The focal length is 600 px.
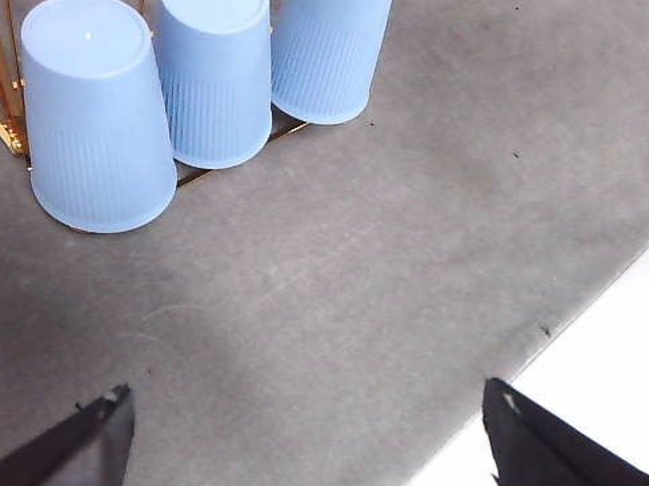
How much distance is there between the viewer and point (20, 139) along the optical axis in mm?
379

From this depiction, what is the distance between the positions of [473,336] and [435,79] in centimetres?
23.8

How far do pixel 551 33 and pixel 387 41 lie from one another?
182 millimetres

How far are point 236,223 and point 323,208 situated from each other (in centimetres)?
6.6

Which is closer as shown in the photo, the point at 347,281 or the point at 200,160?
the point at 200,160

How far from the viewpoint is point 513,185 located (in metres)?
0.503

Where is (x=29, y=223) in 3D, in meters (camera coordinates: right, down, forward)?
(-0.187, -0.013, 0.382)

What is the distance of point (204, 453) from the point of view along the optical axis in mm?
345

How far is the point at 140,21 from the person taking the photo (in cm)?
28.7

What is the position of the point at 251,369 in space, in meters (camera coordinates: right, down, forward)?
(-0.046, 0.079, 0.374)

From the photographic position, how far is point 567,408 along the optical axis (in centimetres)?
41.7

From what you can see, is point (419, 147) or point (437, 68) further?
point (437, 68)

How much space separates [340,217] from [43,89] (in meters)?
0.226

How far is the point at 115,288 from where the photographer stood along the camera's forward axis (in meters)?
0.376

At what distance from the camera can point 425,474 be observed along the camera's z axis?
371mm

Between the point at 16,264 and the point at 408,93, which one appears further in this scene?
the point at 408,93

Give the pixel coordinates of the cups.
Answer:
(96, 113)

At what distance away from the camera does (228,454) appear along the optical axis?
0.348 m
